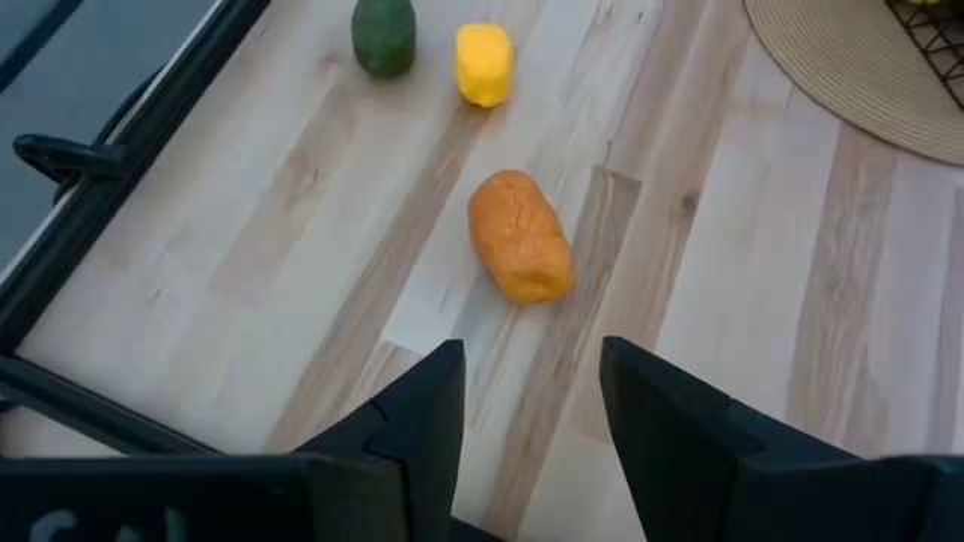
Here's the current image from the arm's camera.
**Question:** Give the true size of the orange toy fruit at pixel (520, 243) along its longest axis.
**Answer:** about 9.0 cm

**Question:** Hey, how wide's the orange toy fruit at pixel (520, 243)?
**Answer:** about 5.5 cm

**Question:** In terms of depth, which comes first from the camera: the orange toy fruit at pixel (520, 243) or the yellow fruit at pixel (484, 45)?
**Answer:** the orange toy fruit

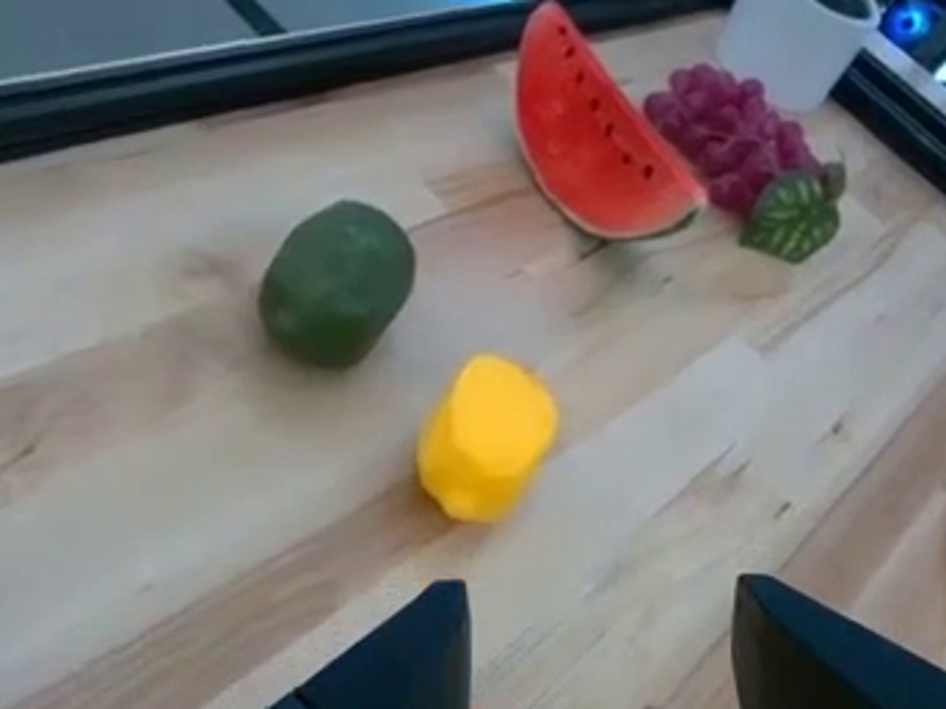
**Question:** Hey, how wide's the watermelon slice at pixel (616, 180)?
**Answer:** about 6.3 cm

**Question:** In terms of depth, which comes first from the camera: the avocado at pixel (335, 288) or the watermelon slice at pixel (616, 180)?
**Answer:** the avocado

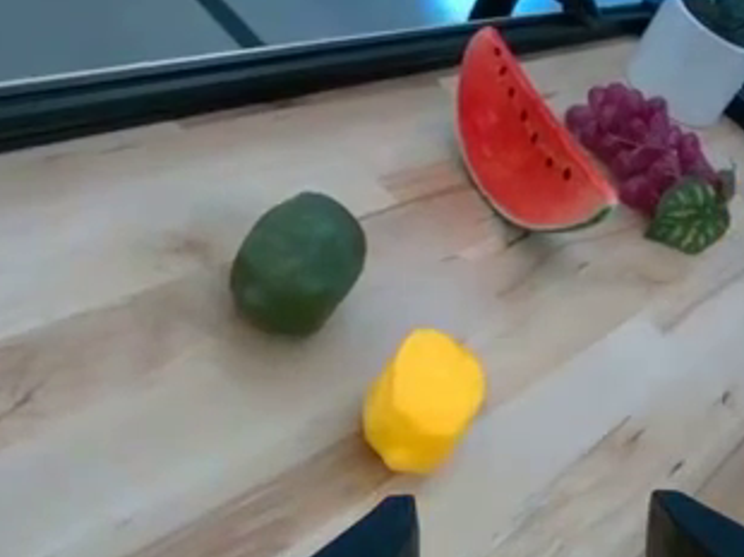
**Question:** In terms of depth, which comes first from the camera: the avocado at pixel (296, 267) or the watermelon slice at pixel (541, 183)?
**Answer:** the avocado

